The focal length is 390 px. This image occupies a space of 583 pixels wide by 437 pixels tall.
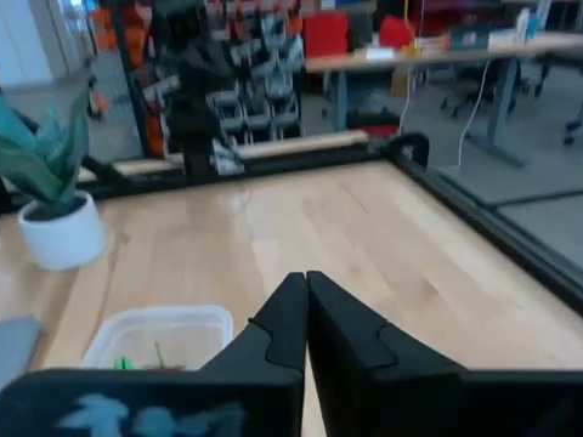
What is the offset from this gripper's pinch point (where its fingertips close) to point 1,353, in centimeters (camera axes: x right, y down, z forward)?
(-29.1, 11.6, 25.8)

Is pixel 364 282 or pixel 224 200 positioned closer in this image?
pixel 364 282

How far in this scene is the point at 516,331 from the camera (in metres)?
0.395

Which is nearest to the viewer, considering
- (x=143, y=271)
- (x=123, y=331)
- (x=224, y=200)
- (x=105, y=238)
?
(x=123, y=331)

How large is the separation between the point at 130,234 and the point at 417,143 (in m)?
0.555

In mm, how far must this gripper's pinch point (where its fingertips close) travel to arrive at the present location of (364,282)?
371

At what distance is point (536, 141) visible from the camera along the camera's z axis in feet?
9.739

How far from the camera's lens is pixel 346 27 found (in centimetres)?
230.0

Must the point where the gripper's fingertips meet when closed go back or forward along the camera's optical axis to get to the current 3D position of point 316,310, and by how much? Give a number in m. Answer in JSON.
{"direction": "back", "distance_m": 0.025}

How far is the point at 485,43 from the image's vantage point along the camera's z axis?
2348 mm

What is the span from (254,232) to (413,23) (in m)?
3.534

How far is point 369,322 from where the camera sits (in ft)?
0.244

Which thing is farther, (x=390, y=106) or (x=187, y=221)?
(x=390, y=106)

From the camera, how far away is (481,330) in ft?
1.306

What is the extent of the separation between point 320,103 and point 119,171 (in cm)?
303.0

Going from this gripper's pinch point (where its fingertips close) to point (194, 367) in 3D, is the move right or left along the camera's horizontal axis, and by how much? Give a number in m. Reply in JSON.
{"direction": "left", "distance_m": 0.094}

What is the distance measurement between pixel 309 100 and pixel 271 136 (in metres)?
1.398

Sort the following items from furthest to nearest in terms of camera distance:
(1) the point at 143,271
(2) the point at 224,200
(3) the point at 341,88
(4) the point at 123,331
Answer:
1. (3) the point at 341,88
2. (2) the point at 224,200
3. (1) the point at 143,271
4. (4) the point at 123,331

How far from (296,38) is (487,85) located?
6.149ft

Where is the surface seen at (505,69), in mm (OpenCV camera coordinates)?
(1400, -977, 2662)

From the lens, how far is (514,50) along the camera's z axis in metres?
2.327

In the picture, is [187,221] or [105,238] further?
[187,221]

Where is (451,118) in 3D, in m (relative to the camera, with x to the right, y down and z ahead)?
(1.382, -0.873, 3.513)

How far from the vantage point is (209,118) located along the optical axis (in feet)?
2.176

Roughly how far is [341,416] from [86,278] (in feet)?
1.650

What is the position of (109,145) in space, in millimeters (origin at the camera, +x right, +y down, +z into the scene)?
(-1269, -513, 2655)

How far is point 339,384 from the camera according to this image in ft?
0.236
